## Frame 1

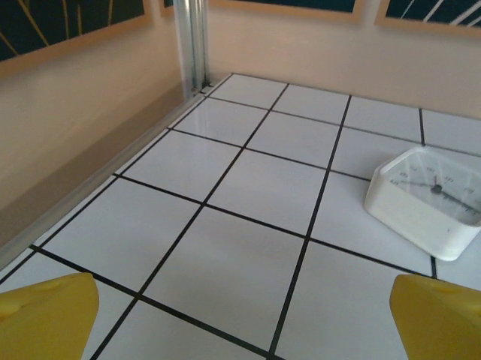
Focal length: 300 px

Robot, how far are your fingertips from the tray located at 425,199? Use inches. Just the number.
8.5

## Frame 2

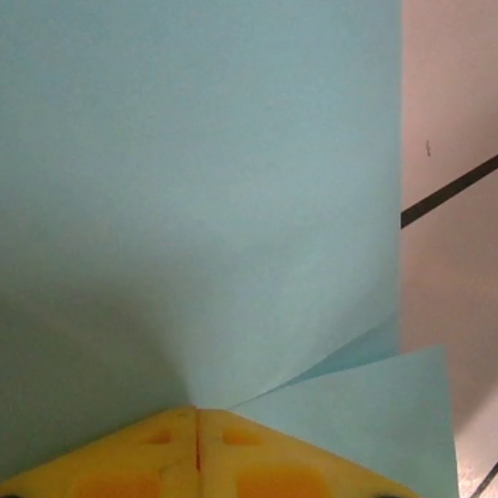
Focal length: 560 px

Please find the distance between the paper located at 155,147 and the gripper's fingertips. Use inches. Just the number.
1.9

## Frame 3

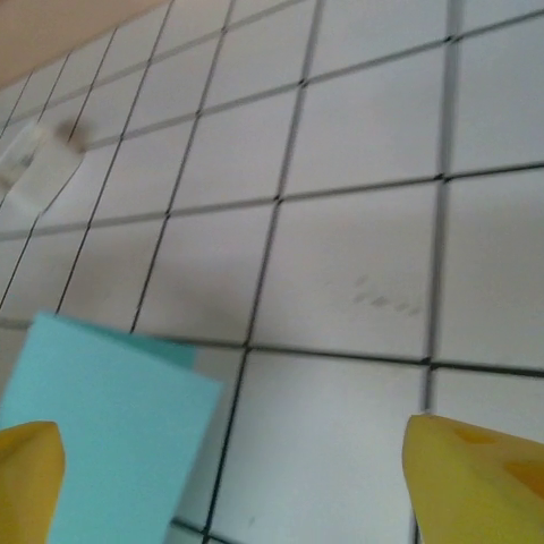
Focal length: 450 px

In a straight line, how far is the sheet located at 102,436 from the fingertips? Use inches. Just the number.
5.2

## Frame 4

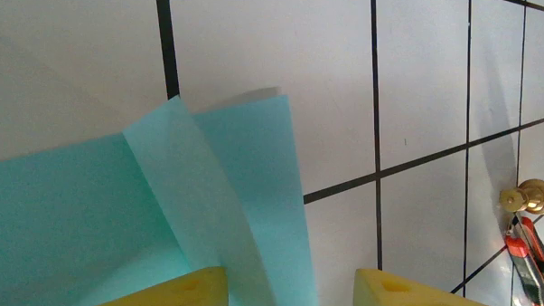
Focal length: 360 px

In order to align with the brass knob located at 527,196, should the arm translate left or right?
right

